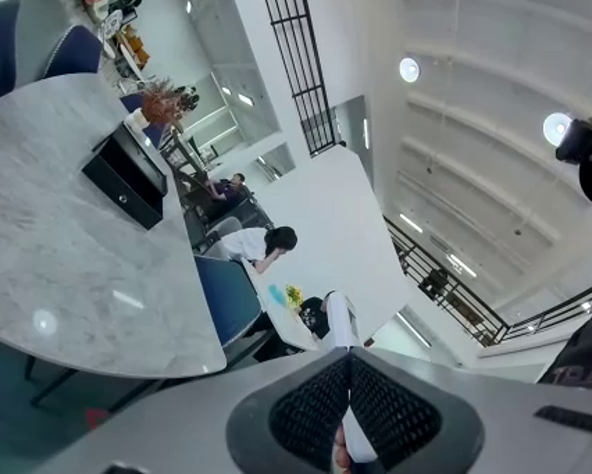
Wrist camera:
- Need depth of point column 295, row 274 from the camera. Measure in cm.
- roughly 323.1cm
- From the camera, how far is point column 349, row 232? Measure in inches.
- roughly 135.5in
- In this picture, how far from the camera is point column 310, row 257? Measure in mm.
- roughly 3327mm
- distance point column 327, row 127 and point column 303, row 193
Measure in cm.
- roughly 205.7cm
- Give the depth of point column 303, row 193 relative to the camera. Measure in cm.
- roughly 382.3cm
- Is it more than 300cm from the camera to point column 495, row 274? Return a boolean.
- true
